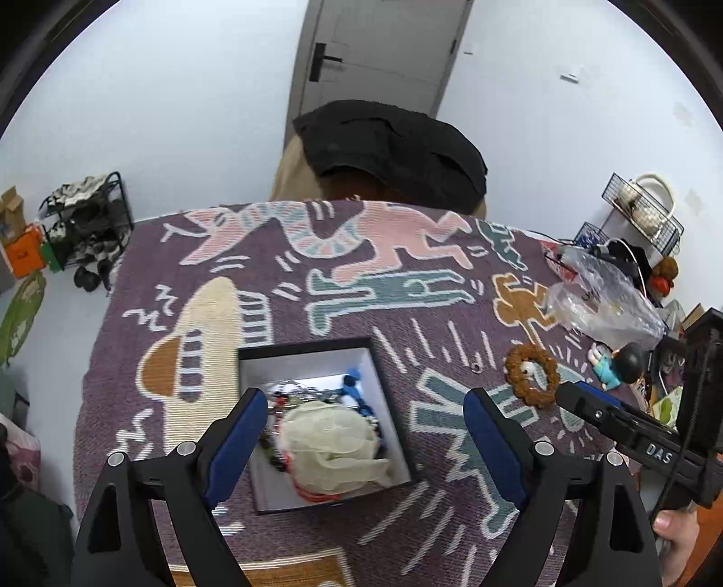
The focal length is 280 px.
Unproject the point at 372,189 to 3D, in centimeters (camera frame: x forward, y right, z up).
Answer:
(57.6, 1.8, 27.6)

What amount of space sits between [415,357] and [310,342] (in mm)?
124

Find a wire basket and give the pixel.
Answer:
[644, 206]

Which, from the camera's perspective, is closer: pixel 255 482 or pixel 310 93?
pixel 255 482

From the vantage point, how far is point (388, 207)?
40.5 centimetres

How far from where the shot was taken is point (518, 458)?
0.06 meters

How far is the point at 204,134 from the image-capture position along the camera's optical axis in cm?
107.5

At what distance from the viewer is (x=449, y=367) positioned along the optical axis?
28.2cm

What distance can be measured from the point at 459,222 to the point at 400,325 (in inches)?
10.33

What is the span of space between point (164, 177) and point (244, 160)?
0.50 metres

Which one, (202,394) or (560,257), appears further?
(560,257)

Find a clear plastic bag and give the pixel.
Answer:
(601, 300)

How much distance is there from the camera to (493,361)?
0.985ft

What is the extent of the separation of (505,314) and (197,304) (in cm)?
39.4

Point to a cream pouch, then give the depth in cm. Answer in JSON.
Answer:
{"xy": [332, 445], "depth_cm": 17.1}

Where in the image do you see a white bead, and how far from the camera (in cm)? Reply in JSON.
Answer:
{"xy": [529, 372], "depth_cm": 28.6}

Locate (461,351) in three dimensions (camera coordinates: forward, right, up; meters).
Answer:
(0.299, 0.110, -0.043)

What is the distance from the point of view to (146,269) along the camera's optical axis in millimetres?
271

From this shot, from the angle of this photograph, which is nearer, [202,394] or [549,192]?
[202,394]

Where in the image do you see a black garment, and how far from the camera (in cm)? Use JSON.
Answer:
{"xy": [393, 149], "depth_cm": 54.0}

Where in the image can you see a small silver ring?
(475,366)

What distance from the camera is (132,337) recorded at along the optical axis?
0.21m

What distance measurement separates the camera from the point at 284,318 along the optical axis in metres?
0.28
